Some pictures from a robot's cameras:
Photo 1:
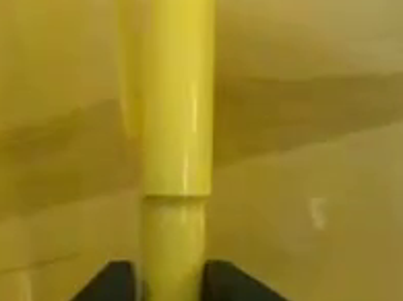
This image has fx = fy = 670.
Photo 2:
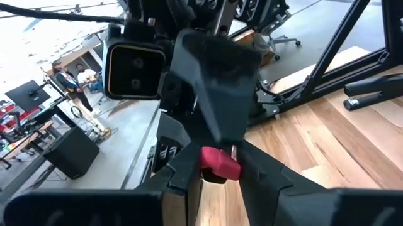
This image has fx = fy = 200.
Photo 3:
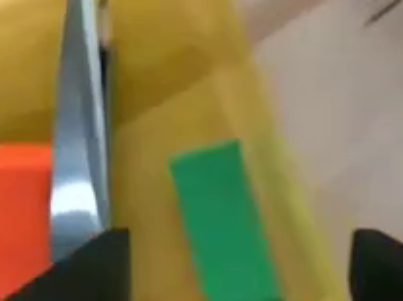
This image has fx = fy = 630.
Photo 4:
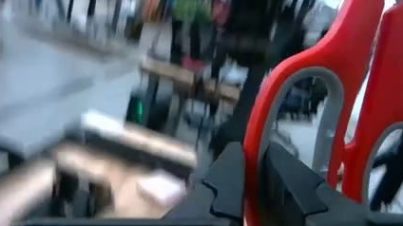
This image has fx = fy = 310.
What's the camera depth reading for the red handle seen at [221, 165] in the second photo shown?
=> Approx. 0.09 m.
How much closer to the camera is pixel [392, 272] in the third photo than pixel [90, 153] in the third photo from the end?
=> 3.19 m.
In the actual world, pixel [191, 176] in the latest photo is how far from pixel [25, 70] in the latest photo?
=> Approx. 3.35 m.
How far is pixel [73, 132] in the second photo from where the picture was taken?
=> Approx. 3.16 m.
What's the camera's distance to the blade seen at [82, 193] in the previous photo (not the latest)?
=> Approx. 0.15 m.
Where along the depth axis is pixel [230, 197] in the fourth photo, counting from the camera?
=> Approx. 0.07 m.
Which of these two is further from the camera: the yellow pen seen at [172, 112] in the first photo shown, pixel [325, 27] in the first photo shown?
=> Pixel [325, 27] in the first photo shown.
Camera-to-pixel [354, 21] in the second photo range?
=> Approx. 0.43 m.
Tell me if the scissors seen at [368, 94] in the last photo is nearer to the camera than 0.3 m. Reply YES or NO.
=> YES.
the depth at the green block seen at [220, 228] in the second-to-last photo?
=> Approx. 0.17 m.
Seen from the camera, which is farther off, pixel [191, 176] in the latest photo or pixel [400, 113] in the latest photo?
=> Pixel [191, 176] in the latest photo.
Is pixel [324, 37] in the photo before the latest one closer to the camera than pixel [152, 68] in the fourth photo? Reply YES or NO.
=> YES.
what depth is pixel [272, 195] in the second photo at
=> Approx. 0.06 m.
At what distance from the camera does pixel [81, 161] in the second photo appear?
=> Approx. 3.05 m.
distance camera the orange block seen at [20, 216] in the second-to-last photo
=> Approx. 0.16 m.
